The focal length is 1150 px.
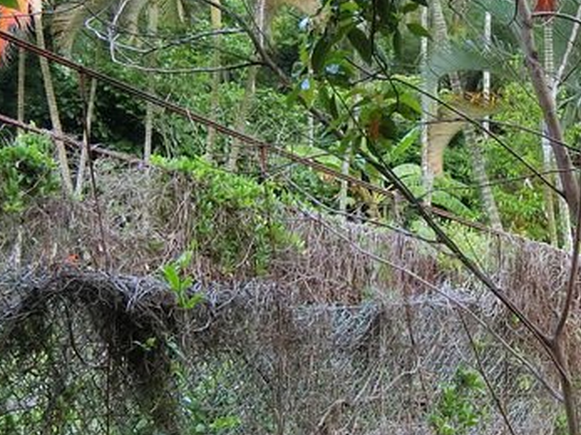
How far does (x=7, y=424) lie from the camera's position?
286 cm

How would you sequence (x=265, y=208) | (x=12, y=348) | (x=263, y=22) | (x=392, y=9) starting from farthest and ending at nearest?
(x=263, y=22) > (x=265, y=208) > (x=12, y=348) > (x=392, y=9)

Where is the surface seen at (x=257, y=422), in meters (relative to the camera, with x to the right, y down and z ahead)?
(-0.09, 0.59, 3.36)

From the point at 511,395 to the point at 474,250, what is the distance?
628 millimetres

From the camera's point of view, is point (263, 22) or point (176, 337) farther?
point (263, 22)

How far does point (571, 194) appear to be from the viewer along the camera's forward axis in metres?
2.21

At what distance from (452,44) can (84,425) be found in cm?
341

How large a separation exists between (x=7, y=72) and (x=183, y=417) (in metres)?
15.3

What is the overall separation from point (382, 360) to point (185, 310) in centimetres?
75

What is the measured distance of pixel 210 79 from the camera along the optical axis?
16.8 meters

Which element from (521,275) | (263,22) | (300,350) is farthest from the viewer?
(263,22)

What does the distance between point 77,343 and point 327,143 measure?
32.7 inches

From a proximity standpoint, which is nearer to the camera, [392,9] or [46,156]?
[392,9]

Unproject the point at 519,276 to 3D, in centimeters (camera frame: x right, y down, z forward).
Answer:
(81, 21, 404)

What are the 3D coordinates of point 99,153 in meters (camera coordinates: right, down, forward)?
(-0.83, -0.28, 5.12)

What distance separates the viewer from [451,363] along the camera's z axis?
3.75m

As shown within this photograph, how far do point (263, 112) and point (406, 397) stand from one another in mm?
12767

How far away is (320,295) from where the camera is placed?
4.26m

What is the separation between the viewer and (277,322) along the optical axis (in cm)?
332

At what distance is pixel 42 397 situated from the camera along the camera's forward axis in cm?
292

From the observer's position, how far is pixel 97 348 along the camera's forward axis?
302 centimetres

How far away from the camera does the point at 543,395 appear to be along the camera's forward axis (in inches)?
157

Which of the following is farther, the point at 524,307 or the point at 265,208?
the point at 265,208
